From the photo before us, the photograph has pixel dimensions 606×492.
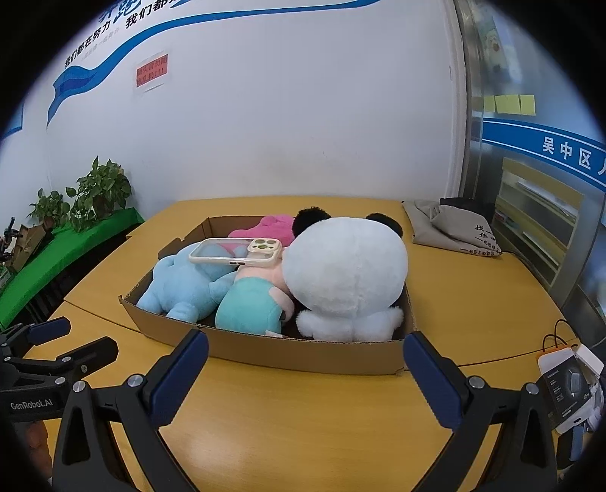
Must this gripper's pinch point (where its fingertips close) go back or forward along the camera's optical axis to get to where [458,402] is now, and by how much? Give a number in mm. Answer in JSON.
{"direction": "back", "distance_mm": 74}

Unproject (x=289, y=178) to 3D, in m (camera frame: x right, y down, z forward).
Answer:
(-0.062, -0.356, 0.954)

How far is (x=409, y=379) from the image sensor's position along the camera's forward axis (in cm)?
27.5

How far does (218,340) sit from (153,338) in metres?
0.168

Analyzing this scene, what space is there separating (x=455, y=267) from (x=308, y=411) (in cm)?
48.5

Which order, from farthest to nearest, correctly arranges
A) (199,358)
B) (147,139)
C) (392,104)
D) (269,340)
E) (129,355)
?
(147,139) > (392,104) > (129,355) > (269,340) > (199,358)

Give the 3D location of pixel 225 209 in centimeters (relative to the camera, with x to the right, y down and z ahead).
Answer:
(-31.4, -20.6, 88.3)

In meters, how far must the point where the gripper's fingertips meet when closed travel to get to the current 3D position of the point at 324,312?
0.149

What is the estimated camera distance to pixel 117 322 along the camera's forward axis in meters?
0.364

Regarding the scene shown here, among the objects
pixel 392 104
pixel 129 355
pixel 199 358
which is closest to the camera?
pixel 199 358

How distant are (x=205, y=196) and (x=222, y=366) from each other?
0.948 meters

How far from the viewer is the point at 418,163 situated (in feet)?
2.754

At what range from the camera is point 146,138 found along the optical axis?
34.96 inches

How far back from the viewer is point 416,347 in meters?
0.093

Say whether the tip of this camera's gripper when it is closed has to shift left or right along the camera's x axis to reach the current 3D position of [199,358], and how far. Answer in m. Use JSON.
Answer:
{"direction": "left", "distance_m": 0.051}

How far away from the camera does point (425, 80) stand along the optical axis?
636 millimetres

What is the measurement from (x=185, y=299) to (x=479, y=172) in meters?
1.134

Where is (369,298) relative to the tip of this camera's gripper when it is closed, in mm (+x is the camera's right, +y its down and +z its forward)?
(72, 6, 126)

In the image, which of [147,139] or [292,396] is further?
[147,139]

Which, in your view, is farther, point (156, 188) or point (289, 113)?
point (156, 188)

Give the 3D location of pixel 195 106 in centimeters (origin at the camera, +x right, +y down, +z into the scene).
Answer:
(-49.1, -70.2, 79.9)

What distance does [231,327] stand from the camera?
11.07 inches

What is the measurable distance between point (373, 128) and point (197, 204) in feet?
2.765

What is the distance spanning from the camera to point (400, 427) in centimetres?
21.6

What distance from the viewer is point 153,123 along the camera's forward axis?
842mm

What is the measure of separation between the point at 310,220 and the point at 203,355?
0.243 m

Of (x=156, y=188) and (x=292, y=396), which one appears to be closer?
(x=292, y=396)
